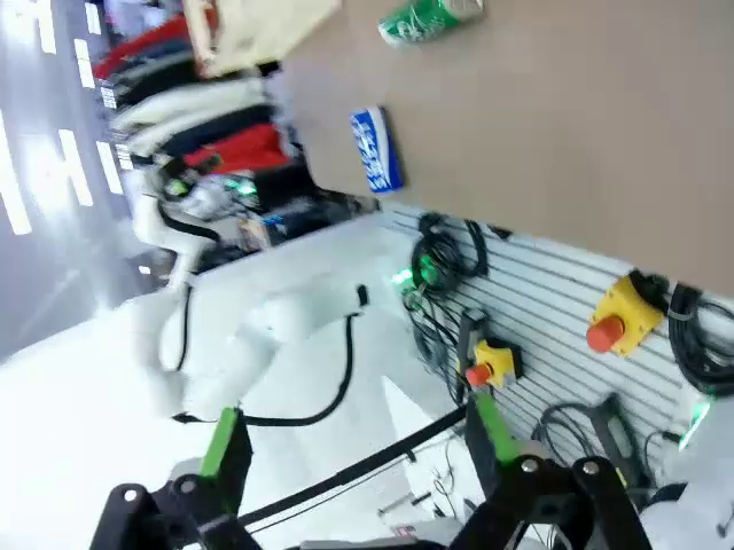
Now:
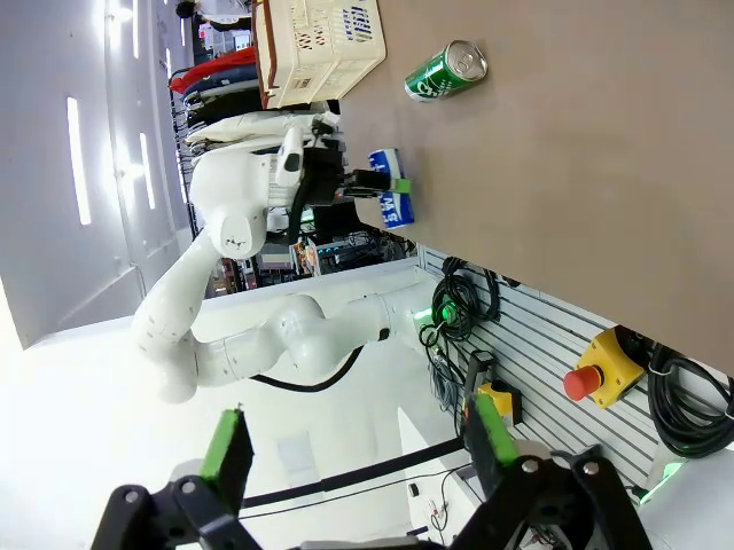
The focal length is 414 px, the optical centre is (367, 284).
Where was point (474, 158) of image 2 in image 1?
[468, 107]
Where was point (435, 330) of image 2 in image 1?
[417, 293]
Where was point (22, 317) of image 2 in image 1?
out of view
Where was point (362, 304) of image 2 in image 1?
[331, 276]
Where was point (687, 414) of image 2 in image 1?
[711, 355]
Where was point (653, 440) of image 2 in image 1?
[675, 383]
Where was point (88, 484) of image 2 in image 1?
[75, 505]
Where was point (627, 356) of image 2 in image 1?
[648, 303]
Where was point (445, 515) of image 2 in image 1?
[451, 479]
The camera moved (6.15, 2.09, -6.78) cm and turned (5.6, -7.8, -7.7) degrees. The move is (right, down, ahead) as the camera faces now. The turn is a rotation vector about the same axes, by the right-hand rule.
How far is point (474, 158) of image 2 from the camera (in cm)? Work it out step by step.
Same point in image 1: (468, 107)
Lens distortion: too large to triangulate
Estimated depth ≈ 49.5 cm
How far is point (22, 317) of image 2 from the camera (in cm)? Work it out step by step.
Same point in image 1: out of view, so can't triangulate
Estimated depth ≈ 177.8 cm
